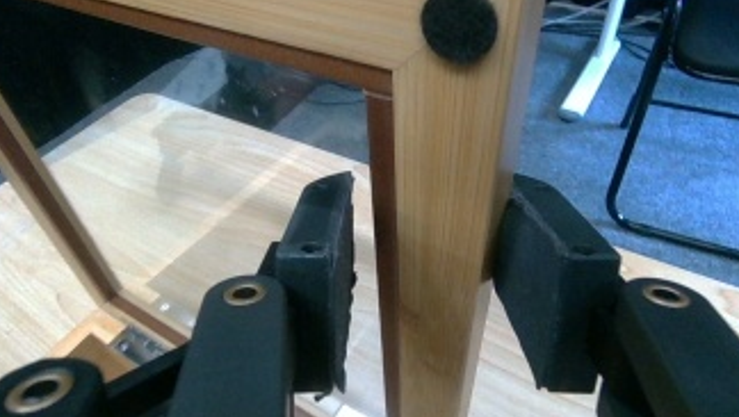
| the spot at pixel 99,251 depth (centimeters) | 26.9 |
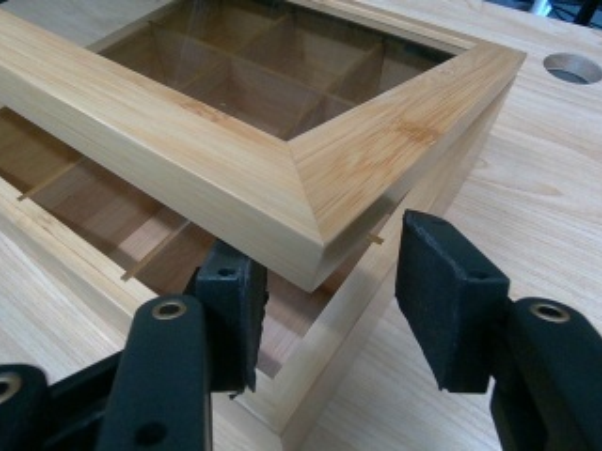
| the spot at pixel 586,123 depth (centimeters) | 32.2 |
